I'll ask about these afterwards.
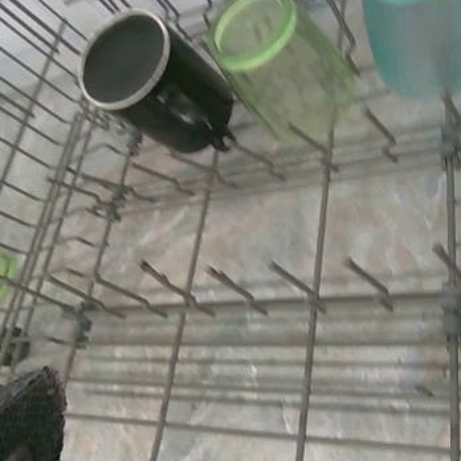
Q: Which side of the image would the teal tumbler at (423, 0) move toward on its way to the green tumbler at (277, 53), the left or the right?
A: left
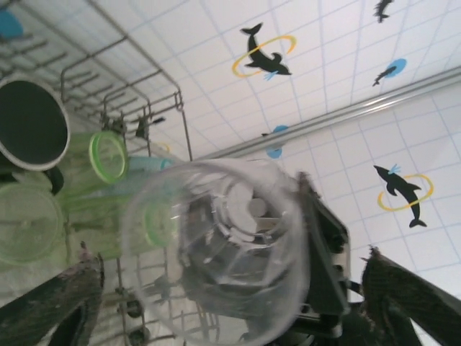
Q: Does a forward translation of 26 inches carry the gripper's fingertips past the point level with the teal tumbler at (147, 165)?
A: yes
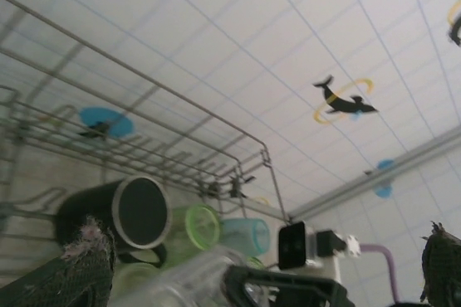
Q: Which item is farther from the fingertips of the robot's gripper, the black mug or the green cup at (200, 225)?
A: green cup
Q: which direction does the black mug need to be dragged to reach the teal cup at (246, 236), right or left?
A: right
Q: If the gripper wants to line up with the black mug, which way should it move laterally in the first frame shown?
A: left
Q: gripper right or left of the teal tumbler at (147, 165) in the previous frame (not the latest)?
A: right
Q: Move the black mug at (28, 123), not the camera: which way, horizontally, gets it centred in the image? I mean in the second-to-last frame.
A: right
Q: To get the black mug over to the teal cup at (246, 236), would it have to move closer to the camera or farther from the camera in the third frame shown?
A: farther
